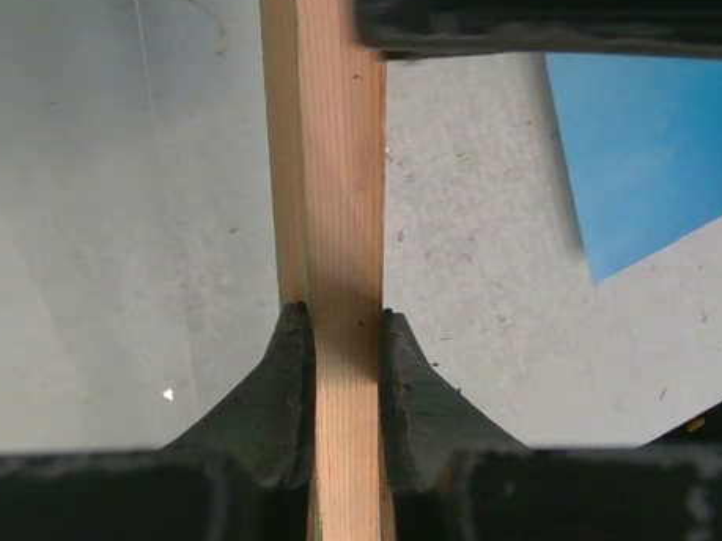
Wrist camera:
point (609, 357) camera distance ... 10.8 inches
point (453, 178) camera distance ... 8.4 inches
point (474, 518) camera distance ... 1.3 inches
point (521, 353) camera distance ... 10.1 inches
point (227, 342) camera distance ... 8.5 inches
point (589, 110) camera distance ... 8.1 inches
